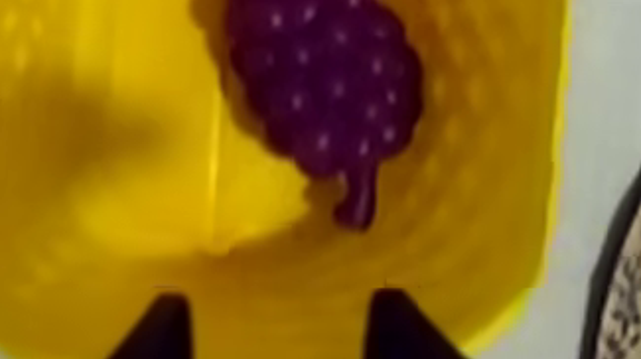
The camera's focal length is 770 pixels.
- How far is pixel x=557, y=154 from where the picture was taken? Roughly is fine.
- Approximately 22 cm.
- Range to pixel x=75, y=233? Roughly is fine.
- It's about 29 cm away.
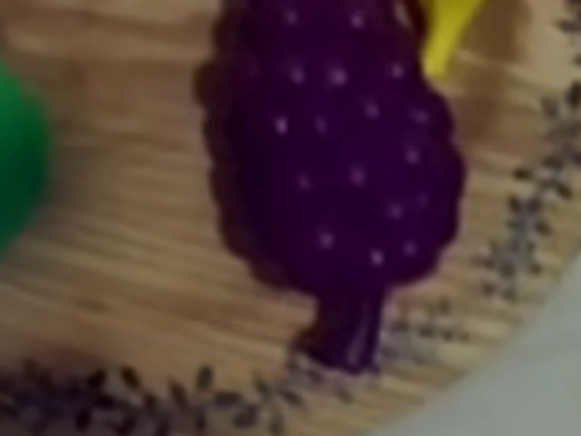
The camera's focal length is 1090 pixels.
- How far is the round wooden board at x=124, y=392 from where the picture was taken? Roughly is fine.
- Approximately 33 cm.
- Range to pixel x=319, y=398? Roughly is fine.
- It's about 34 cm away.
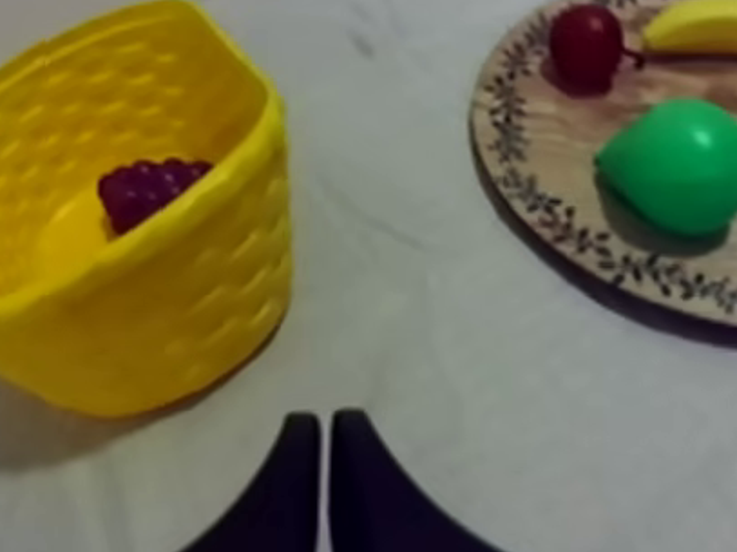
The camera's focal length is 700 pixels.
- How far is pixel x=636, y=505 from where the picture was taken? Roughly is fine.
- Approximately 26 cm.
- Range to the small red fruit at x=583, y=42? Roughly is fine.
- It's about 39 cm away.
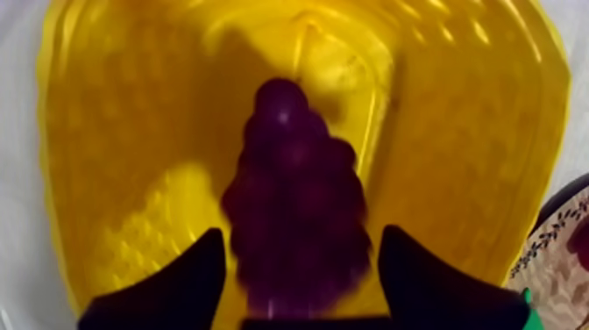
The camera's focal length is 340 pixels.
- How far is pixel x=261, y=39 from where the picture was taken? Roughly is fine.
- Approximately 19 cm.
- Range to pixel x=535, y=69? Roughly is fine.
- It's about 10 cm away.
